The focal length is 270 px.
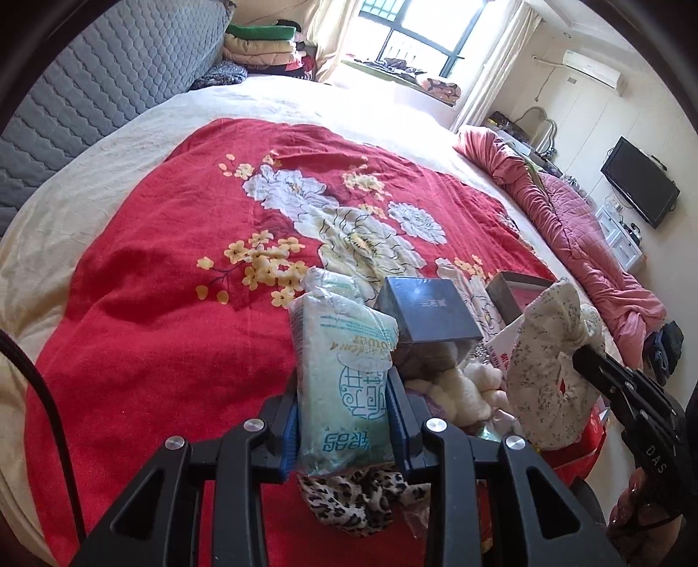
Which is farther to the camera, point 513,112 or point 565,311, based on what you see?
point 513,112

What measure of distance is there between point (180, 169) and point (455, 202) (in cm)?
55.8

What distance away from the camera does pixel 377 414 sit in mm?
96

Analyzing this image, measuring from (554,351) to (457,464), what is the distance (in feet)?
0.378

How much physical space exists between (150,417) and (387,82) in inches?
121.12

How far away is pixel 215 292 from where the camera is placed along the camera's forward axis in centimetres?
22.5

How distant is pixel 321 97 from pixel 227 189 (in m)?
0.928

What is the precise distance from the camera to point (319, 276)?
0.243 m

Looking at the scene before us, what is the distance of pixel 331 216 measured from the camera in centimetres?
36.0

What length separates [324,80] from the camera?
173.0 centimetres

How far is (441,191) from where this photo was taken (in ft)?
1.834

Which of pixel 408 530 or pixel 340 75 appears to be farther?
pixel 340 75

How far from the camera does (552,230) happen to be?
716 mm

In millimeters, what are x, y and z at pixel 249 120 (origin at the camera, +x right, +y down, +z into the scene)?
(-204, -391, 441)

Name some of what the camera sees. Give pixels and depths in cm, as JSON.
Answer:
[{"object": "cream sheet", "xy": [305, 104], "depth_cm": 73.6}, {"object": "pale green tissue pack", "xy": [342, 375], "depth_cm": 9.7}, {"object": "dark box", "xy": [429, 316], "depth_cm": 20.9}, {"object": "leopard-print cloth", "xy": [362, 497], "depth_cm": 13.8}, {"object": "red flowered blanket", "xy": [165, 305], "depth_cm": 19.5}, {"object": "cream plush toy", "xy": [462, 388], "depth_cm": 21.3}]

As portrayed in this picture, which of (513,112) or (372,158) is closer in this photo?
(372,158)

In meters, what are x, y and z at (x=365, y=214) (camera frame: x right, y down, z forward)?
(0.028, -0.131, 0.374)

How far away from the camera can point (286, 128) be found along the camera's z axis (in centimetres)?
46.8
